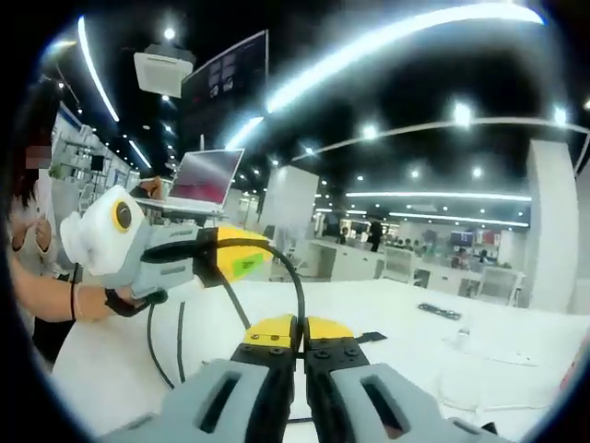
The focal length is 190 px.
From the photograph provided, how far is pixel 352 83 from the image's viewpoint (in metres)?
2.063

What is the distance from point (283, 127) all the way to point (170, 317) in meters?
3.774

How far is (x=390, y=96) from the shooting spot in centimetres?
206.4

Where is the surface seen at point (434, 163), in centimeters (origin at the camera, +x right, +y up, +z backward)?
(254.1, 115.3, -316.6)

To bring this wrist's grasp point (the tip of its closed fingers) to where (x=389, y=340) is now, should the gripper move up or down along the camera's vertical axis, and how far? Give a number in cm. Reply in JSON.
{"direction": "down", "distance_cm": 16.6}

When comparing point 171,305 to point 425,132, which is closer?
point 171,305

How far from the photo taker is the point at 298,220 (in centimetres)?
460.4

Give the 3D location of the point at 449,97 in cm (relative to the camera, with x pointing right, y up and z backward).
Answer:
(180.9, 158.0, -159.4)

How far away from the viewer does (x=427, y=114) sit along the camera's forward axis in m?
2.097

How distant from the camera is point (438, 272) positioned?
5.885 ft

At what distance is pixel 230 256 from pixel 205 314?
0.713ft

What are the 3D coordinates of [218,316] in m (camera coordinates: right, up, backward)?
(-0.151, -0.162, -0.284)

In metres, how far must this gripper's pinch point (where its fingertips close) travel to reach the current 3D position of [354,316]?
0.336

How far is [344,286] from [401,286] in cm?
32.6

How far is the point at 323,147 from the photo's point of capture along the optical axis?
375.2 cm

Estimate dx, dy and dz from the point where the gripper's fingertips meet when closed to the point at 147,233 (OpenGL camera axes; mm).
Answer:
(-164, 45, -15)

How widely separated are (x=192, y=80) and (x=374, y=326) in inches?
45.58

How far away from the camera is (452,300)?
1.887 feet

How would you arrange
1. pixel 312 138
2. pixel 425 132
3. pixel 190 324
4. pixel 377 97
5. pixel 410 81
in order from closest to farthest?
pixel 190 324
pixel 410 81
pixel 377 97
pixel 425 132
pixel 312 138

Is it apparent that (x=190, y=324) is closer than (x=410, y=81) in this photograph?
Yes

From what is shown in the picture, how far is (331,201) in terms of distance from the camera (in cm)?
512.6

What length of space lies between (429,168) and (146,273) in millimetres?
4385

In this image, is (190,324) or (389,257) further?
(389,257)

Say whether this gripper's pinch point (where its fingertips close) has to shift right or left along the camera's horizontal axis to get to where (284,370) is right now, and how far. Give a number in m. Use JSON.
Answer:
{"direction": "left", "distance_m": 0.019}

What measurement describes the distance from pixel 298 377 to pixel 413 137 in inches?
138.76

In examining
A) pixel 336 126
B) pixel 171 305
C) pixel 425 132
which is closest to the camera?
pixel 171 305

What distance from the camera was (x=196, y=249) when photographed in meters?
0.145
